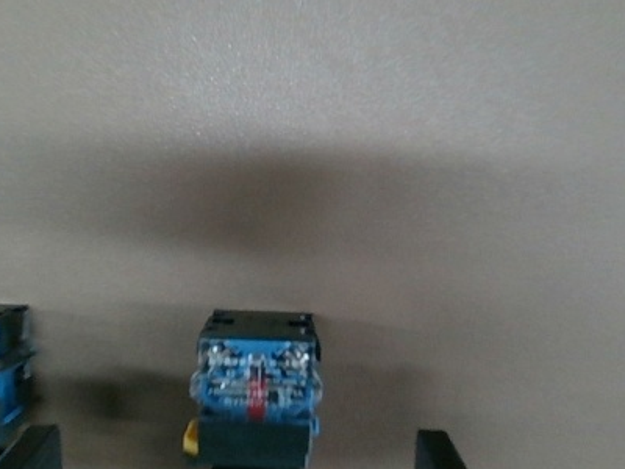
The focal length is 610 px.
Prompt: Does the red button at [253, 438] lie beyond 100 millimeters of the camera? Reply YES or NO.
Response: YES

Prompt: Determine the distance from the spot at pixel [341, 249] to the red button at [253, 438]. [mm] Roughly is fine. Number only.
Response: 62

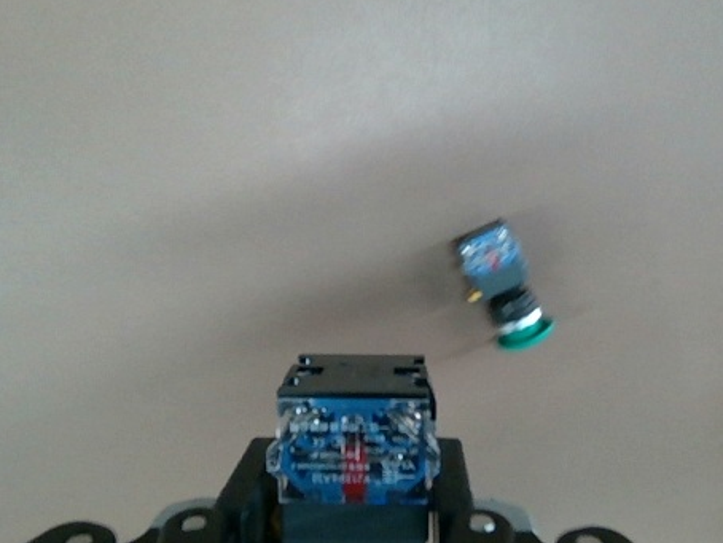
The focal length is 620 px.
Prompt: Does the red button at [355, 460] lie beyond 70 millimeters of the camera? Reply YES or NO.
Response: YES

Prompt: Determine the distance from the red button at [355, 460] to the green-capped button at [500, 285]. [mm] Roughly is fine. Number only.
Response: 257

